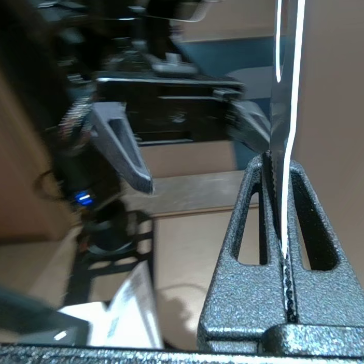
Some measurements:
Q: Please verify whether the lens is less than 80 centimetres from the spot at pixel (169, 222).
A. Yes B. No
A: B.
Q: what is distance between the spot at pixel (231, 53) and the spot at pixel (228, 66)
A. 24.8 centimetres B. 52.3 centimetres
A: A.
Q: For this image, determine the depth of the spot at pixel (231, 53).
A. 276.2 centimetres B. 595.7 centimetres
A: A.
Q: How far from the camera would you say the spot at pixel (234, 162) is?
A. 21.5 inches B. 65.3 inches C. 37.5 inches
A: B.
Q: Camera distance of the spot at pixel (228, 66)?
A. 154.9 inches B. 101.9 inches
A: B.
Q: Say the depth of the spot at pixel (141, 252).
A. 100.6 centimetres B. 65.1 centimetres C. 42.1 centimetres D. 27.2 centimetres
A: B.
